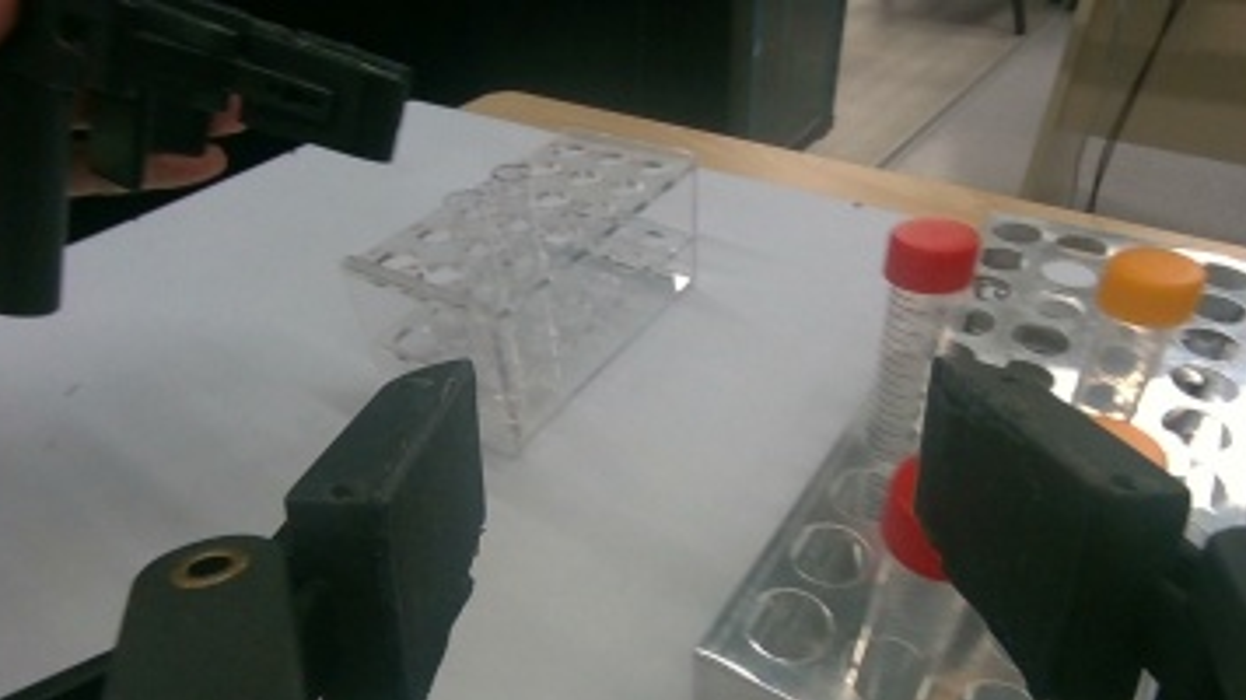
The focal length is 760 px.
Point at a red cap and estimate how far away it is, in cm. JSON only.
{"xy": [932, 243], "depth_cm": 17.6}
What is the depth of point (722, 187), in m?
0.504
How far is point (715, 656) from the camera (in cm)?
16.9
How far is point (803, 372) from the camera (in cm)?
35.7
